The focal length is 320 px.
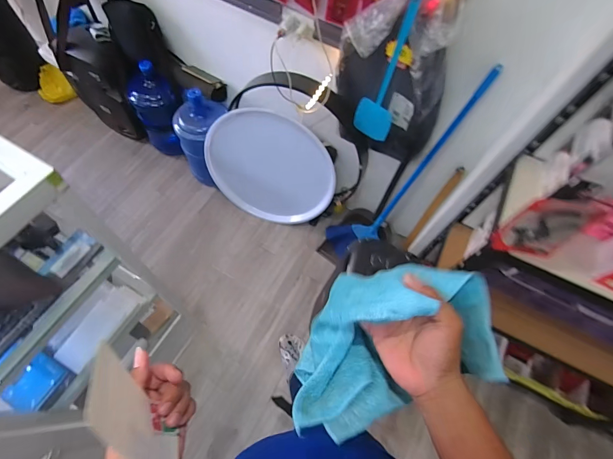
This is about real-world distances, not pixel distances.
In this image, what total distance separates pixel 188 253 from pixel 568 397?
157.2cm

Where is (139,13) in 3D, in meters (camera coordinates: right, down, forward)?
(-0.651, -0.836, 1.249)

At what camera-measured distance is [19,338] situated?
552 mm

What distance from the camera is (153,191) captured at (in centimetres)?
162.5

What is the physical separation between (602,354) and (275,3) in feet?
4.611

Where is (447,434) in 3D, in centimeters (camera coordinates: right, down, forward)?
(14.5, 21.3, 33.9)

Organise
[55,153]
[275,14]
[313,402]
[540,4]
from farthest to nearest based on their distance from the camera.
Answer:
[55,153] > [275,14] > [540,4] > [313,402]

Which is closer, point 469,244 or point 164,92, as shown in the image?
point 469,244

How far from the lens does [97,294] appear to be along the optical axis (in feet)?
2.643

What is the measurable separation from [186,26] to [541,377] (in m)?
1.889

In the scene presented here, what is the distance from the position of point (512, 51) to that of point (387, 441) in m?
1.320

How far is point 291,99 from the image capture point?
3.565 feet

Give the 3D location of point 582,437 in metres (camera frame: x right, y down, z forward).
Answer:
(1.031, 0.785, 1.257)

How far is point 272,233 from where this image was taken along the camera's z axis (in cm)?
155.3

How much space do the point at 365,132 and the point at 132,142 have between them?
4.414 feet

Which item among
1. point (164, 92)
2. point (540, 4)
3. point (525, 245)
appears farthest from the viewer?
point (164, 92)

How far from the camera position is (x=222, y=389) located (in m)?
1.253

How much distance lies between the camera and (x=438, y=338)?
339 millimetres

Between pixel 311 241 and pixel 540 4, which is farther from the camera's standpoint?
pixel 311 241

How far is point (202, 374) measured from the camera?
1.270m

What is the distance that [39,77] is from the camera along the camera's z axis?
1.759 metres

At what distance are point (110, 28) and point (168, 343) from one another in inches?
51.78

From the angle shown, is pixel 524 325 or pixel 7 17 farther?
pixel 7 17
